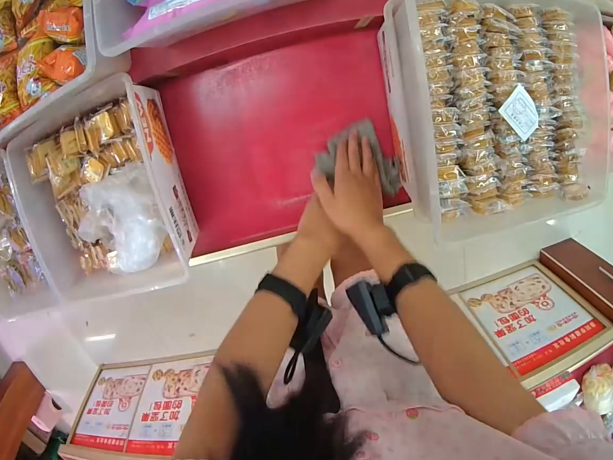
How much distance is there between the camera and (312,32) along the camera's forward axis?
1.442ft

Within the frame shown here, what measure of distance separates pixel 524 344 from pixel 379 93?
1083mm

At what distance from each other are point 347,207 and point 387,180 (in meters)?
0.106

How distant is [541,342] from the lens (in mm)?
952

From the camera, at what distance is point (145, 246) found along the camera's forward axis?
0.417 m

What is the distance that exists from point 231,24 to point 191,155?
230 mm

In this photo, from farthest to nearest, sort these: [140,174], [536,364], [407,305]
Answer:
[536,364] → [140,174] → [407,305]

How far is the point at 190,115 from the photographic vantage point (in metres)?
0.491

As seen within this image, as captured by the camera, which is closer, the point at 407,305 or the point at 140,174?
the point at 407,305

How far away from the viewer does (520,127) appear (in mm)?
325

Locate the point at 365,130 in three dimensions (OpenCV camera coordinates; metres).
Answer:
(0.090, -0.158, 0.495)

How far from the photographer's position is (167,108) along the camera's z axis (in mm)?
495

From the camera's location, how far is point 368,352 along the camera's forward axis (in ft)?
1.355

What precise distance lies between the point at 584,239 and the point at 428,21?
5.536ft

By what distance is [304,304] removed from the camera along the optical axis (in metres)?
0.380

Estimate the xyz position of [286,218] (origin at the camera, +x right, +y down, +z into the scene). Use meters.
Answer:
(-0.033, -0.019, 0.547)

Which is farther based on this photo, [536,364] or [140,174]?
[536,364]

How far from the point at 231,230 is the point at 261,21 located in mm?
333

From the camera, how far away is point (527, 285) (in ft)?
4.075

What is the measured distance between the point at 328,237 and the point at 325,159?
13.0 centimetres

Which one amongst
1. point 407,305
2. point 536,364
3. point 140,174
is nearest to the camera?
point 407,305

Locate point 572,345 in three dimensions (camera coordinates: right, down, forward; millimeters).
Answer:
(955, 454, 857)
